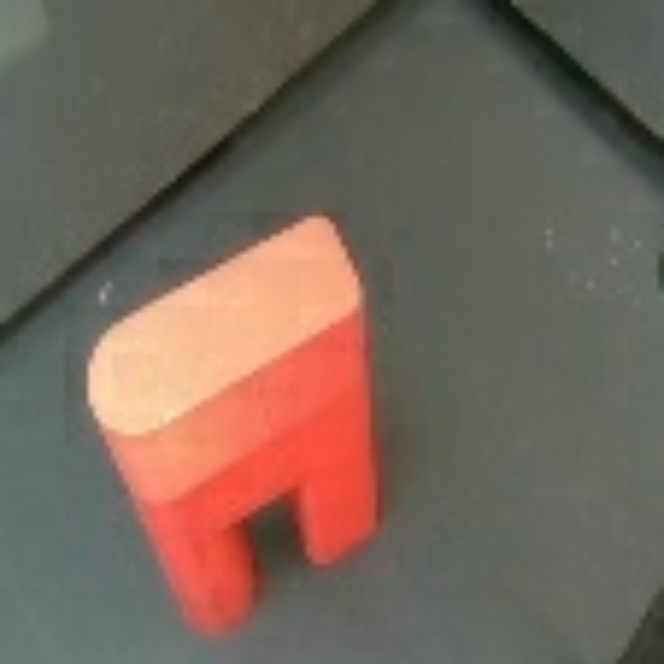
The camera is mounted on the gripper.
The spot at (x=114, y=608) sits 29.9 centimetres from the camera.
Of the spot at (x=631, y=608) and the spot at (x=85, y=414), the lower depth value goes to the spot at (x=631, y=608).
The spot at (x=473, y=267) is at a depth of 33.8 centimetres.
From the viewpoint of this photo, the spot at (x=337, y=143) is 36.7 centimetres away.
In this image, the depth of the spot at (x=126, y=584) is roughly 30.2 centimetres.
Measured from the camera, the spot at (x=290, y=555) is 30.0 centimetres away.
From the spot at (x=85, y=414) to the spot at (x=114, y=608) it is 5.4 centimetres.
